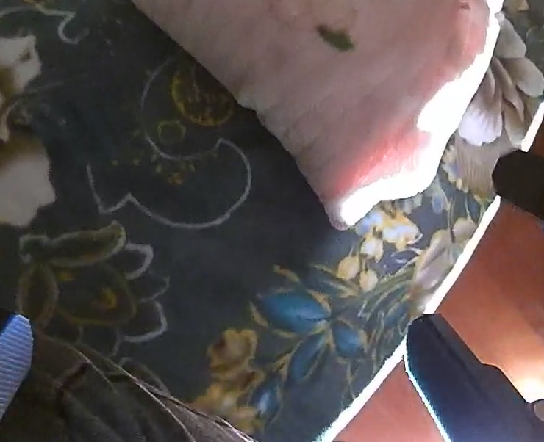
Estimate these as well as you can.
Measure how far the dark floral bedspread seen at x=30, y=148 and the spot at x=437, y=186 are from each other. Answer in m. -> Approx. 0.280 m.
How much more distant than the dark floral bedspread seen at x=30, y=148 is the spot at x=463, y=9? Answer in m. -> Approx. 0.040 m.
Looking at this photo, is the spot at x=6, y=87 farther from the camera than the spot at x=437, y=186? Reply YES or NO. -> NO.
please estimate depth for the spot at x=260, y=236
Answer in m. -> Approx. 0.265 m.
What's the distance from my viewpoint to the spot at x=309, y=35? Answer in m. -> Approx. 0.214 m.
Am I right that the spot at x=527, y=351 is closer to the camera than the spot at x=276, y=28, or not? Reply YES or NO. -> NO.
